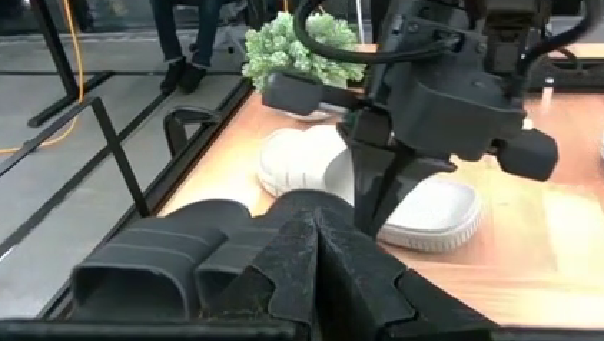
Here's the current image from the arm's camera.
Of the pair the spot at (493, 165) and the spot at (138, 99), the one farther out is the spot at (138, 99).
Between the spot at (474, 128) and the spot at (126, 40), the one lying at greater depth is the spot at (126, 40).
